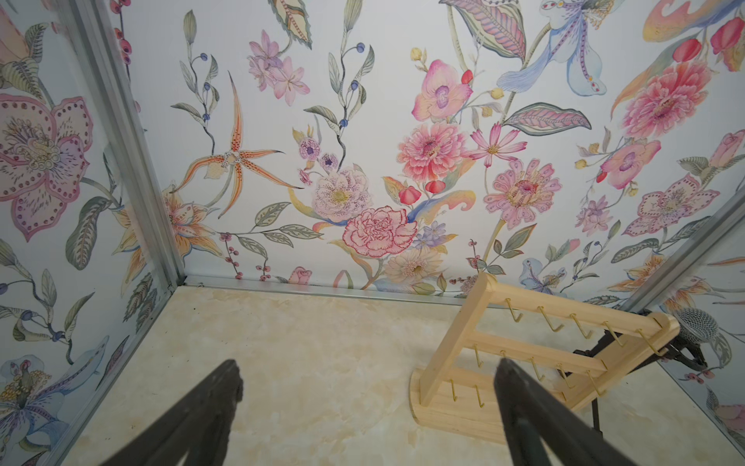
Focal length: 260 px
Please report the left/right offset of the brass peg @ <640, 332> from the gripper. I need it in centimetres. -> Right 31.9 cm
